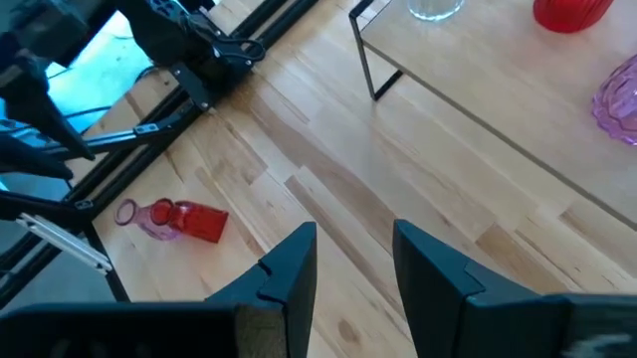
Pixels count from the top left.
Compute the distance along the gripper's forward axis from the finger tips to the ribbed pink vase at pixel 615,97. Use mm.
161 mm
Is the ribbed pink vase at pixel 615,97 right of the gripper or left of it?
Right
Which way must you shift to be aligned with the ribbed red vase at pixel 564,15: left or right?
Right
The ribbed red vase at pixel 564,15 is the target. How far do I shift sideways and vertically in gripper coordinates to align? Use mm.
Right 206 mm / up 93 mm
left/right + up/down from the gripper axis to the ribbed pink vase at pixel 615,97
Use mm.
Right 216 mm / up 27 mm
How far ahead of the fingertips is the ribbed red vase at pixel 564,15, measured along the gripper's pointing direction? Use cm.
22.6 cm
